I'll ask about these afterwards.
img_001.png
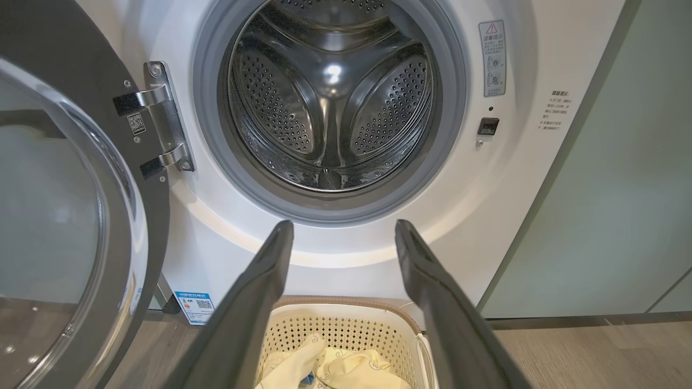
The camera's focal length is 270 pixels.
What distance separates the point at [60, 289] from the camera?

23.8 cm

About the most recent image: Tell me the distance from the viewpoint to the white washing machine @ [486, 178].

35.9 cm

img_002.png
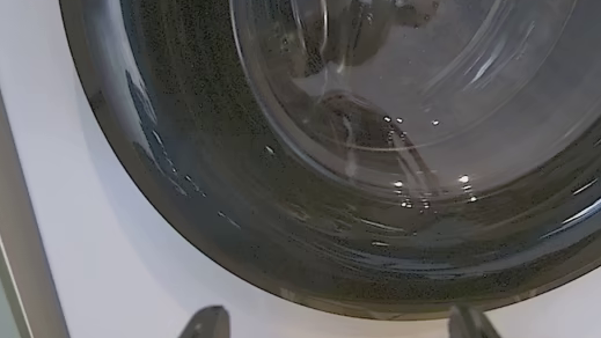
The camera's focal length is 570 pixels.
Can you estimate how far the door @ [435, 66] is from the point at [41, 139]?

28.3 cm

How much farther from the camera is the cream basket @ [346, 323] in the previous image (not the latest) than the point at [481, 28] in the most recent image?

9.3 cm

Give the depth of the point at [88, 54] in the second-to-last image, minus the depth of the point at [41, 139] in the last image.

-19.5 cm

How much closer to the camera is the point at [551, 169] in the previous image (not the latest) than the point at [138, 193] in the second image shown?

8.8 cm

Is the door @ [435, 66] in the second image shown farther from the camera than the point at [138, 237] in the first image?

yes

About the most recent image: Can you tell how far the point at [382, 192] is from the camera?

44.2 cm

